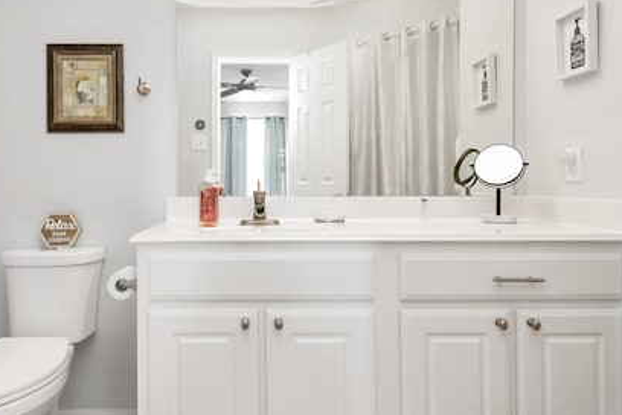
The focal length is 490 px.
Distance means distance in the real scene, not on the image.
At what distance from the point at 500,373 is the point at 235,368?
790 mm

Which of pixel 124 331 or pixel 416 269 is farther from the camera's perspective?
pixel 124 331

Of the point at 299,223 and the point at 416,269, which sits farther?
the point at 299,223

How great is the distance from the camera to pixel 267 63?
1.99 meters

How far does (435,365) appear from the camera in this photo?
5.04ft

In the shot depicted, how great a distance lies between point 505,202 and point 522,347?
30.4 inches

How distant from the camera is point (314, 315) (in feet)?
4.90

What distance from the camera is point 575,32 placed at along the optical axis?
1817 millimetres

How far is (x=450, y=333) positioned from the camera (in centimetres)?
154

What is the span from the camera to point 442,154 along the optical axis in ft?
6.91

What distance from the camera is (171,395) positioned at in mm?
1435

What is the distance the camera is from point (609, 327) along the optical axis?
1591 mm

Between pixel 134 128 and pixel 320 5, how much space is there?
93 centimetres

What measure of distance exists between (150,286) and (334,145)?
984mm

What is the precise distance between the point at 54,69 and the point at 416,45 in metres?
1.51

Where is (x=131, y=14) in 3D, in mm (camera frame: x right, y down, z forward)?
(-746, -804, 1917)

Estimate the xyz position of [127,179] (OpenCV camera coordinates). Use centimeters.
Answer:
(-77, -12, 196)

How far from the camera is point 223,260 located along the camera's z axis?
1459 millimetres

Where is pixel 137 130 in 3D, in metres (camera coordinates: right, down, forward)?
(-0.73, -0.32, 1.96)

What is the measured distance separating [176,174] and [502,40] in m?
1.47

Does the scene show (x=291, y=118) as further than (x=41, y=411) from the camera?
Yes
